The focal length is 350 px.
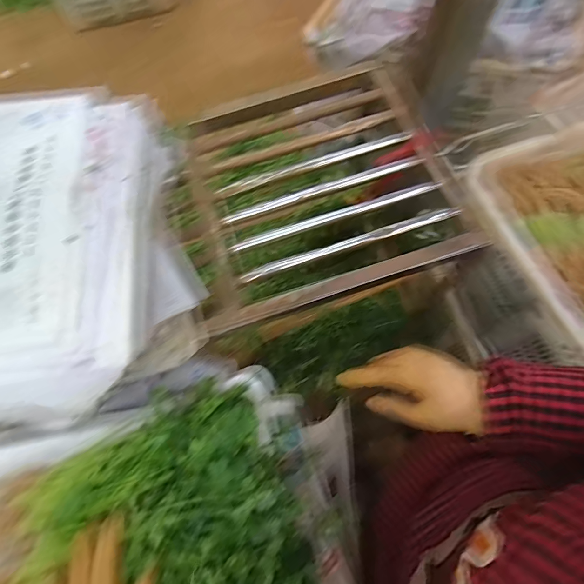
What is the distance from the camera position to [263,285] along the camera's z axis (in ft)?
4.409

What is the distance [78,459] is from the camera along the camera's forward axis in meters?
0.440

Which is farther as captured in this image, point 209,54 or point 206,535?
point 209,54

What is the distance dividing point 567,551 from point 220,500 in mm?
282

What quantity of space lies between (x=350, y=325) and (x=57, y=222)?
113.7 cm

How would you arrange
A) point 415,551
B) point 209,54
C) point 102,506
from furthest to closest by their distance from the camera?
point 209,54 > point 415,551 > point 102,506

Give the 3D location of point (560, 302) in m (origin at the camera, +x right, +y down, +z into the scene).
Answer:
(0.486, 0.019, 0.649)

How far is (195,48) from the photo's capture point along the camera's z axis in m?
1.652

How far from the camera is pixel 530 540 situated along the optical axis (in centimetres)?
22.9

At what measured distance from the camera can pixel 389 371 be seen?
39.4cm

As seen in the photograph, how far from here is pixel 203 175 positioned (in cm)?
65.7

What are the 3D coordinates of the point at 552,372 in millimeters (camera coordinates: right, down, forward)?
(255, 79, 353)

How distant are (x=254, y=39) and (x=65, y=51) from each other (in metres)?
0.930

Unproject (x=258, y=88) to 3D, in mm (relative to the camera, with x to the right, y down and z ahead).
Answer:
(-164, -995, 1706)

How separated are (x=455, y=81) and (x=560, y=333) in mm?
516

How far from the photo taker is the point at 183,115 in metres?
1.834

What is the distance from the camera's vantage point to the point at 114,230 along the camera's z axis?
447mm

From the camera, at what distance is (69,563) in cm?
35.2

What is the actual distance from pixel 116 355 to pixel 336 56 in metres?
1.015

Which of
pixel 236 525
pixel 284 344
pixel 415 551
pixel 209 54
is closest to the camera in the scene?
pixel 236 525

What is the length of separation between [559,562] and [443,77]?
2.484ft

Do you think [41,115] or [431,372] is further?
[41,115]

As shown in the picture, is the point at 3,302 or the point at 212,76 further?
the point at 212,76
